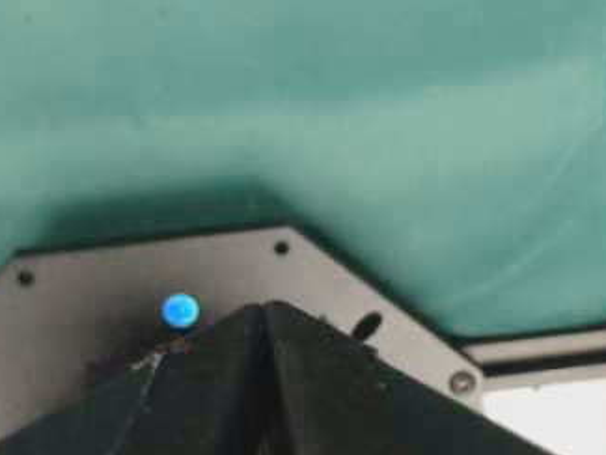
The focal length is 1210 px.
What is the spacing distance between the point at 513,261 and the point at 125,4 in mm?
147

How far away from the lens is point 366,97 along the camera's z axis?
0.368 m

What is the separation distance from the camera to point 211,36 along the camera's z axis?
0.357 meters

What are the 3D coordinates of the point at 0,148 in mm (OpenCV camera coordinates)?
(-91, -24, 364)

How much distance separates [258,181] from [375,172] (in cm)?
3.6

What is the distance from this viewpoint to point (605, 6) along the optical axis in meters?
0.365

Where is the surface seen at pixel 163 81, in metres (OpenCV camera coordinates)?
(-0.041, -0.043, 0.361)

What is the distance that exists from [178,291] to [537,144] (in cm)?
12.0

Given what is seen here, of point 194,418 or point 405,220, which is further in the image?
point 405,220

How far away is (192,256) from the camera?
361 millimetres

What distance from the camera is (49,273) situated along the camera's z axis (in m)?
0.359

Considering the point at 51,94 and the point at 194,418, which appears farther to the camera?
the point at 51,94

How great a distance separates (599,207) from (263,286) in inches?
4.37

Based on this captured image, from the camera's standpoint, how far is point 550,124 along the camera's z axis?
1.237 feet

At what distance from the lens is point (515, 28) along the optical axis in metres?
0.365

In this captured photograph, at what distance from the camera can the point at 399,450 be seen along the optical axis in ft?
0.327

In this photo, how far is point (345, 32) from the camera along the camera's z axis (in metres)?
0.361

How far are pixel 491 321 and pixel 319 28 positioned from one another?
109mm

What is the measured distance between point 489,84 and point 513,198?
0.038 metres

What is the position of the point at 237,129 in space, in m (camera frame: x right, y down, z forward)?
(-0.020, -0.030, 0.368)

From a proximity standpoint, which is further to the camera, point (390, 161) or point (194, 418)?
point (390, 161)
